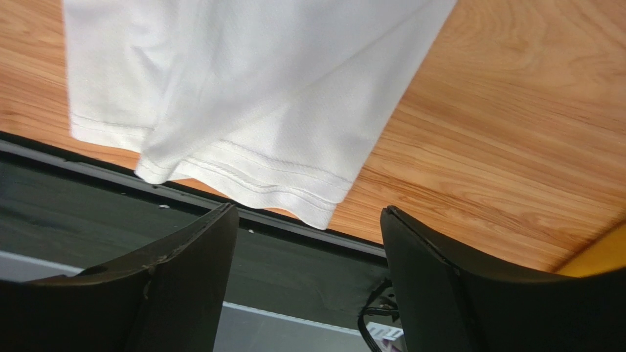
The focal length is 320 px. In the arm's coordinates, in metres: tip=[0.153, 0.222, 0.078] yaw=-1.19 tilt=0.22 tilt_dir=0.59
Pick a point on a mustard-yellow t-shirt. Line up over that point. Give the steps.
Mustard-yellow t-shirt: at (608, 257)
Spot straight below the gripper: (312, 150)
Offset right in the picture ≈ 0.225 m
Offset up in the picture ≈ -0.092 m
Picture right, in the arm's axes = (cos(yaw), sin(yaw)) = (cos(-1.19), sin(-1.19)) = (0.372, -0.928)
Picture up, in the arm's axes = (-sin(yaw), cos(yaw)) = (0.928, 0.372)
Move = offset right × picture right + offset up × picture up = 0.225 × (0.372, -0.928) + (-0.092) × (0.928, 0.372) = (-0.002, -0.243) m
New position = tip + move = (0.153, 0.222) + (-0.002, -0.243) = (0.151, -0.021) m
Length of the move = √((-0.002)² + (-0.243)²) = 0.243 m
Lined up already (within 0.02 m)? 0.243 ≥ 0.02, so no
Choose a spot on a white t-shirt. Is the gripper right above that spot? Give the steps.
White t-shirt: at (242, 96)
Spot straight below the gripper: (312, 150)
Offset right in the picture ≈ -0.041 m
Offset up in the picture ≈ 0.028 m
Picture right, in the arm's axes = (cos(yaw), sin(yaw)) = (cos(-1.19), sin(-1.19)) = (0.372, -0.928)
Picture up, in the arm's axes = (-sin(yaw), cos(yaw)) = (0.928, 0.372)
Move = offset right × picture right + offset up × picture up = -0.041 × (0.372, -0.928) + 0.028 × (0.928, 0.372) = (0.011, 0.048) m
New position = tip + move = (0.153, 0.222) + (0.011, 0.048) = (0.164, 0.270) m
Length of the move = √(0.011² + 0.048²) = 0.049 m
Lined up (within 0.02 m)? 0.049 ≥ 0.02, so no
